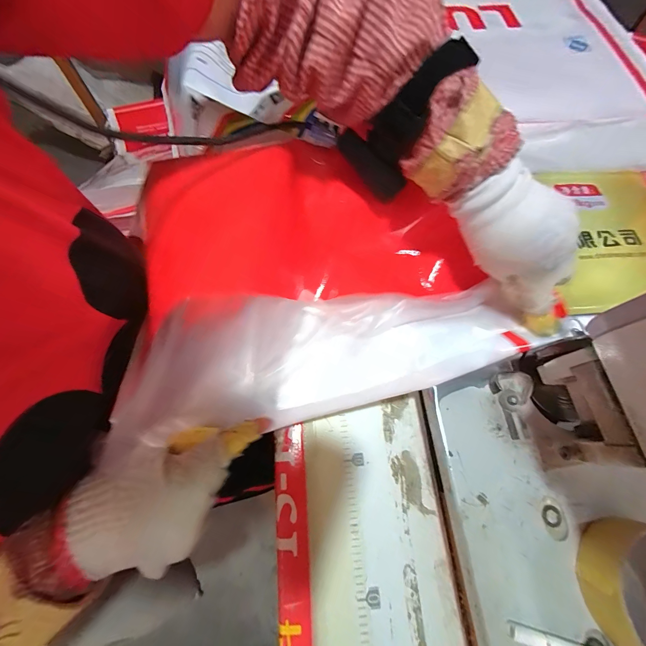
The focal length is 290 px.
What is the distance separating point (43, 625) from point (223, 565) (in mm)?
837

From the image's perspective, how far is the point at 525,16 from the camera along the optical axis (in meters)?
0.483

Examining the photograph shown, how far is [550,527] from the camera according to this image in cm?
21.5

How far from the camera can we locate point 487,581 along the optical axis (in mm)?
198

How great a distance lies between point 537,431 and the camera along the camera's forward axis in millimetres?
237

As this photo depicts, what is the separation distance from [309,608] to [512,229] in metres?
0.329

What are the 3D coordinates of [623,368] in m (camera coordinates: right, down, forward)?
(0.163, 0.025, 0.159)

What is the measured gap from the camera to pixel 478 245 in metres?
0.242

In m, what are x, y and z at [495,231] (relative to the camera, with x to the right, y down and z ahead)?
(0.133, -0.070, 0.226)

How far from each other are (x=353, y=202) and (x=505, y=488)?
275 mm

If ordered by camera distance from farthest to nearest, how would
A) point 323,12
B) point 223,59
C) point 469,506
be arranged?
point 223,59, point 469,506, point 323,12

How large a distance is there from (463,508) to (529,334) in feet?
0.529

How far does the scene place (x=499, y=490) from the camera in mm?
219

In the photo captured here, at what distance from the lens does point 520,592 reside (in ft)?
0.647

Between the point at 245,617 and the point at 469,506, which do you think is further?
the point at 245,617

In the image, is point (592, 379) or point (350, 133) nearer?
point (592, 379)

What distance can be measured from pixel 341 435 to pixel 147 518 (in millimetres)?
160

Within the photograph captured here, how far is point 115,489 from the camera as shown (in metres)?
0.191

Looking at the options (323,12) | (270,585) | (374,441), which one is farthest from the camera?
(270,585)

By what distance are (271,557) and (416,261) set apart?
2.973ft

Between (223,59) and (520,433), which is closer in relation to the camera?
(520,433)

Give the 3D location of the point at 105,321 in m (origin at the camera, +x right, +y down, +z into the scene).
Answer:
(-0.149, -0.001, 0.200)

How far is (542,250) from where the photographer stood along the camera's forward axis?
0.709ft
